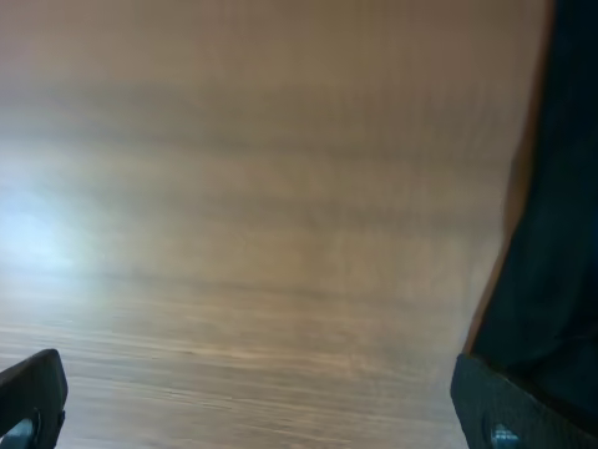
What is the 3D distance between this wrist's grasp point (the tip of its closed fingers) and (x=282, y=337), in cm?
18.9

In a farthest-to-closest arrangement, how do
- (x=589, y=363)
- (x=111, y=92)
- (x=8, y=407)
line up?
(x=111, y=92) → (x=589, y=363) → (x=8, y=407)

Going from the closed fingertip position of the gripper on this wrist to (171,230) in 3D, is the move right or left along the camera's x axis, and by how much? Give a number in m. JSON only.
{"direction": "left", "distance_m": 0.086}

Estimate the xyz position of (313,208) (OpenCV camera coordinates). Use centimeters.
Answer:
(1.0, -1.1, 29.4)

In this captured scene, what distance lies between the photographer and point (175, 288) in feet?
0.924

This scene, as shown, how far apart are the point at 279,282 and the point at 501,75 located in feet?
0.745

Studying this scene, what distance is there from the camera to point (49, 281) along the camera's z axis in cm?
28.0

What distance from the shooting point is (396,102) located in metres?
0.308

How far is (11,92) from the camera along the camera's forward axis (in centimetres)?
30.3

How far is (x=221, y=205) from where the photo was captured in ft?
0.960

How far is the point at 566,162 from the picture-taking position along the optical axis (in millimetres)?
287

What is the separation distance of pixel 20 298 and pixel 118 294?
7.4 centimetres

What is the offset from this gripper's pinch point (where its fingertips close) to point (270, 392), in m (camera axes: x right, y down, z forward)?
(-0.012, 0.079, 0.178)

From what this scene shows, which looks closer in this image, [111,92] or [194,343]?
[194,343]

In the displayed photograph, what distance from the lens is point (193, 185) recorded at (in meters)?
0.294

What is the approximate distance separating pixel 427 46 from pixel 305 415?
0.284m

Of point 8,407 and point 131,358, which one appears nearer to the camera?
point 8,407

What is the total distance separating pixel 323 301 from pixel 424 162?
0.407 ft

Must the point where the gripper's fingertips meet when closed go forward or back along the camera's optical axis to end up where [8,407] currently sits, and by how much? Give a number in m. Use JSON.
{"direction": "back", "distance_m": 0.025}

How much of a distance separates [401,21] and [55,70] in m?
0.277

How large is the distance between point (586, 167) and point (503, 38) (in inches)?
4.55

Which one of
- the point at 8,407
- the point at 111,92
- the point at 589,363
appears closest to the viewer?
the point at 8,407

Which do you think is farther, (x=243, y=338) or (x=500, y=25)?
(x=500, y=25)

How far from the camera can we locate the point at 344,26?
1.043 ft

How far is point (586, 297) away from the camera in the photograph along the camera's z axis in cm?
27.0

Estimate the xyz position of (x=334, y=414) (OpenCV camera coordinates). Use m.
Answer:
(0.023, 0.127, 0.271)

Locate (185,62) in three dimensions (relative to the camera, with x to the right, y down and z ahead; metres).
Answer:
(-0.090, -0.127, 0.310)
